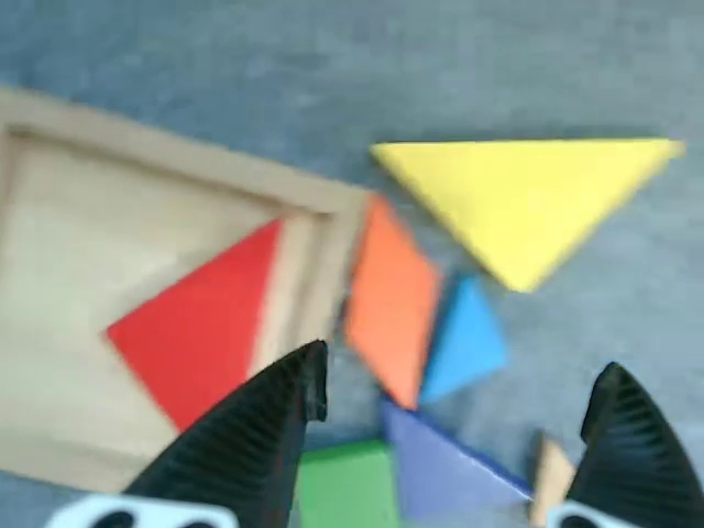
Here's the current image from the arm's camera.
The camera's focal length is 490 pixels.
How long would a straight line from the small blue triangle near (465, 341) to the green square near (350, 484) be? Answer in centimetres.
6.4 centimetres

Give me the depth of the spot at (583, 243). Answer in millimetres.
170 millimetres

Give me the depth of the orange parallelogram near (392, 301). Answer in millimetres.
162 millimetres

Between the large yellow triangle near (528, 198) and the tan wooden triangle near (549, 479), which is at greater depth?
the tan wooden triangle

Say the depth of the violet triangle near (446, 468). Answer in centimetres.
18.3 centimetres

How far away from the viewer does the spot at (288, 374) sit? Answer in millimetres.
106 millimetres

